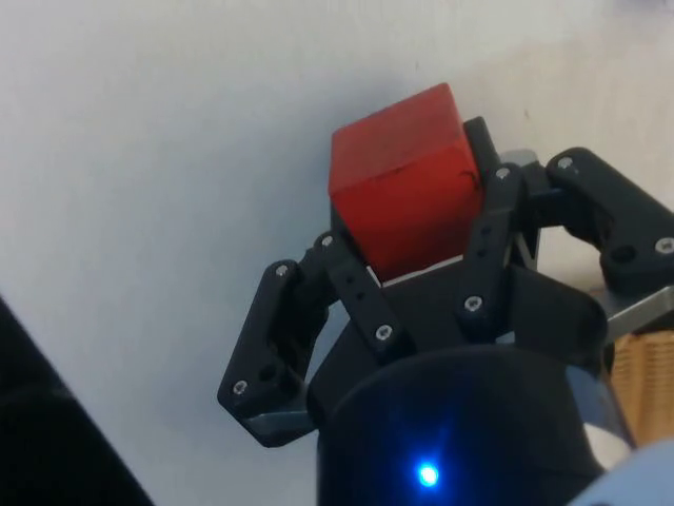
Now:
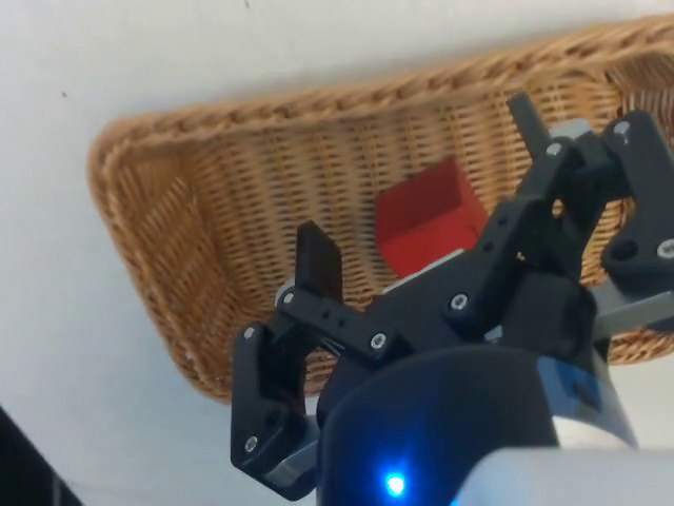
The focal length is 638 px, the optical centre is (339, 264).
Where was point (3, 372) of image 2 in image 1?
out of view
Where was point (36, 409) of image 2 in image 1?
out of view
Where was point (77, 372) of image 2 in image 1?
out of view
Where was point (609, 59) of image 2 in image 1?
out of view
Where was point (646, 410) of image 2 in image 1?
out of view
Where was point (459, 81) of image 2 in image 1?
out of view
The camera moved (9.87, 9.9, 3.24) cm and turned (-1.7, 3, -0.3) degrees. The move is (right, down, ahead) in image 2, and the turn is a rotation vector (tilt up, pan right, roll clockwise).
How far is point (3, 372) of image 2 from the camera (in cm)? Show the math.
In image 1: out of view, so can't triangulate
Depth by eye ≈ 48.7 cm
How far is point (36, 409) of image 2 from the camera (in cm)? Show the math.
In image 1: out of view, so can't triangulate
Depth by eye ≈ 51.1 cm
